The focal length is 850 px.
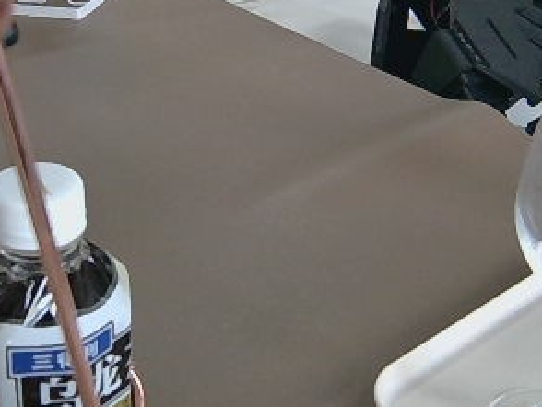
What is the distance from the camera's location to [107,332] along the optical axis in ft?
0.89

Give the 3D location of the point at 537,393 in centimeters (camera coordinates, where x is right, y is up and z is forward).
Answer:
(14.8, -10.6, 49.0)

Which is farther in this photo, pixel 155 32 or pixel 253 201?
pixel 155 32

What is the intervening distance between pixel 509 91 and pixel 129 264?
0.50 m

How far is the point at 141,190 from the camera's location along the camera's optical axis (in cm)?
68.5

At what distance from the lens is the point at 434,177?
0.71 metres

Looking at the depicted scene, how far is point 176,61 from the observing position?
0.93 m

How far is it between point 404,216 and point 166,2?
0.57 metres

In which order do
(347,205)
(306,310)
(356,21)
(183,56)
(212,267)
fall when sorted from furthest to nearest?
1. (356,21)
2. (183,56)
3. (347,205)
4. (212,267)
5. (306,310)

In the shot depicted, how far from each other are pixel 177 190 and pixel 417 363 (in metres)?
0.26

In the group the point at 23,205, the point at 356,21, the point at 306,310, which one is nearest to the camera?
the point at 23,205

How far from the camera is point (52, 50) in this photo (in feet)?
3.12

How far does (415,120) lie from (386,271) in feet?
0.81

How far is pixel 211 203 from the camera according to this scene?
26.25 inches

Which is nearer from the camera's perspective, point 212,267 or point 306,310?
point 306,310

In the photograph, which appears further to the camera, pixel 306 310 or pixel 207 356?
pixel 306 310

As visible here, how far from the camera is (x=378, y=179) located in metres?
0.70

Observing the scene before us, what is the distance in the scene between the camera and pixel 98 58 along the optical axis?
0.93 m

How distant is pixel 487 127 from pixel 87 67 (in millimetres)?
421

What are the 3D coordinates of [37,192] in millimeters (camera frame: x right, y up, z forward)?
(-38, 2, 137)

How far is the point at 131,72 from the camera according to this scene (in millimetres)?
893

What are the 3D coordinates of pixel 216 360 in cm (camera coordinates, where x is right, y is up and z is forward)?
(-3.3, -9.3, 51.3)

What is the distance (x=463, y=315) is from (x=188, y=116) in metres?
0.35
